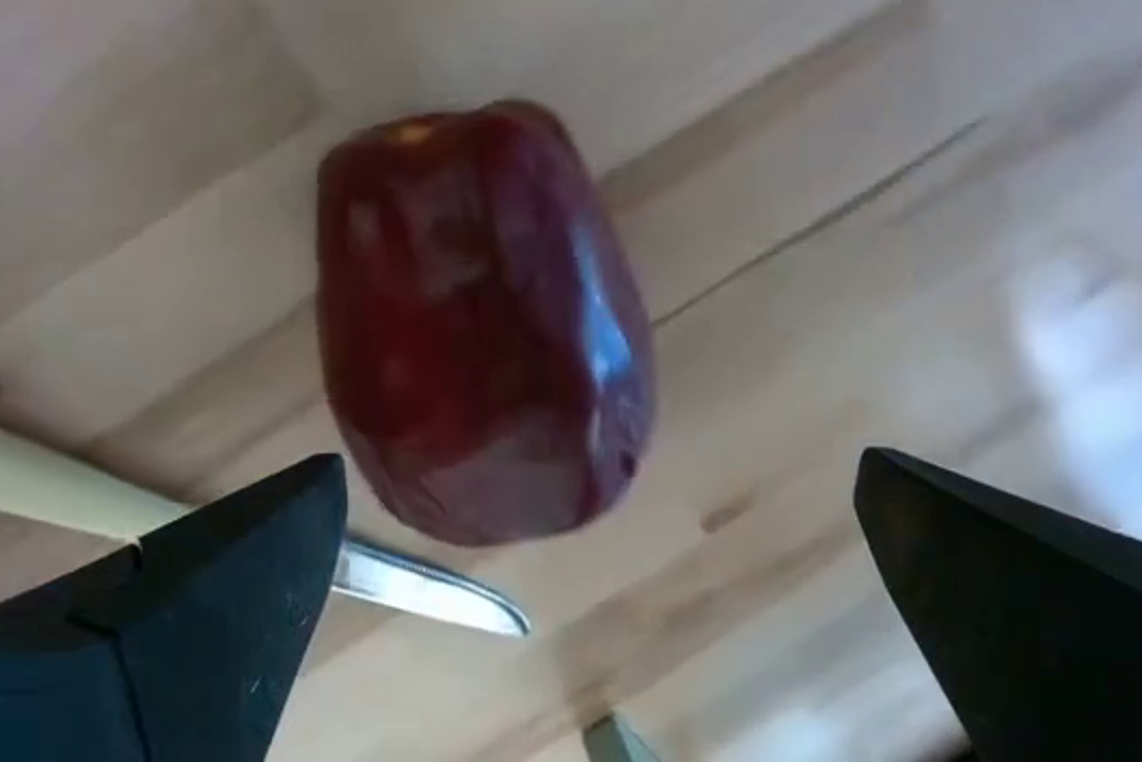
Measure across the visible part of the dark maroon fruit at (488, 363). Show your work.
True span: about 7.7 cm
Opposite edges: (448, 114), (517, 540)
Apparent span = sqrt((517 - 448)^2 + (540 - 114)^2) = 432 px
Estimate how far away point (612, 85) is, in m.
0.16
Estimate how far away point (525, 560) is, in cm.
21.9
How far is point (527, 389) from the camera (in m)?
0.12
